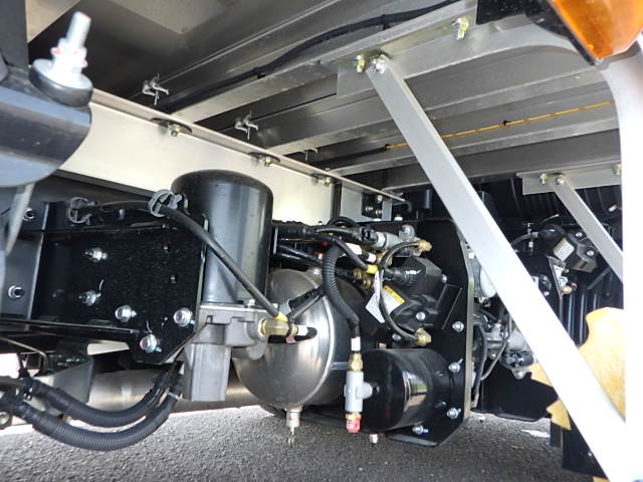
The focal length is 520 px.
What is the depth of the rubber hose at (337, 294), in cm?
93.0
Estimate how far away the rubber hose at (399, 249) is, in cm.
106.0
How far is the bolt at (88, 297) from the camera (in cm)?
73.7
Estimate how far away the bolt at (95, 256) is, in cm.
80.0
